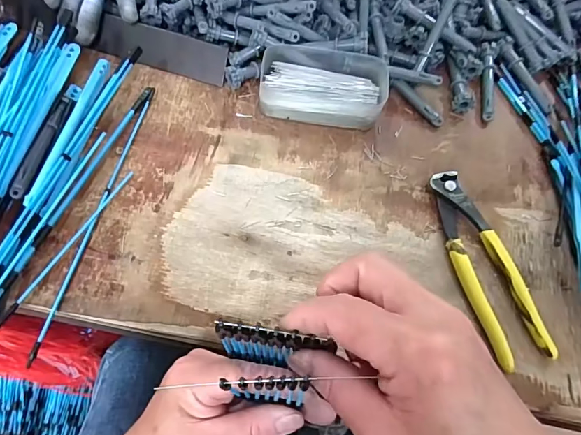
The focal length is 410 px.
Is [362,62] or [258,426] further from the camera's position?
[362,62]

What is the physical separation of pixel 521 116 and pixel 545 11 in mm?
148

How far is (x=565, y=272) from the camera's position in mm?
370

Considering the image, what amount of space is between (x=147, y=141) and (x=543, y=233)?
36.7 centimetres

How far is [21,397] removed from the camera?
86.3 cm

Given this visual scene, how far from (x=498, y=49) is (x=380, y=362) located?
1.449ft

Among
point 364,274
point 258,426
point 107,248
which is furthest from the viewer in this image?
point 107,248

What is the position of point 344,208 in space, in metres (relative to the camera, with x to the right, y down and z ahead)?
(0.046, -0.008, 0.370)

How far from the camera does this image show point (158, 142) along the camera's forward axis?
37.8 cm

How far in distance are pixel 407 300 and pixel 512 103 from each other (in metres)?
0.370

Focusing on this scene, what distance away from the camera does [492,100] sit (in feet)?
1.462

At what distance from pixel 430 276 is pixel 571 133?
215 millimetres

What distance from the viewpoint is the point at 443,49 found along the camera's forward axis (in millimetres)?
463

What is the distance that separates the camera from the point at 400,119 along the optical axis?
16.91 inches

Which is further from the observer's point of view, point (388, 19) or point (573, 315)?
point (388, 19)

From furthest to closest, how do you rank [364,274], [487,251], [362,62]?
[362,62] → [487,251] → [364,274]

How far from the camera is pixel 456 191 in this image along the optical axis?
1.243 feet

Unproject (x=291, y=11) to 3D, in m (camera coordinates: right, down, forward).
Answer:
(-0.001, -0.200, 0.407)

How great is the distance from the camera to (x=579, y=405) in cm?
31.8

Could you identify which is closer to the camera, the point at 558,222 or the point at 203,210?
the point at 203,210

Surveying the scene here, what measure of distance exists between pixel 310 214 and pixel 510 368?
18.9cm

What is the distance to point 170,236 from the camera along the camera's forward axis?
1.100 ft

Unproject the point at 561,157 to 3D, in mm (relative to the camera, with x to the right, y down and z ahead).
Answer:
(255, -57, 414)
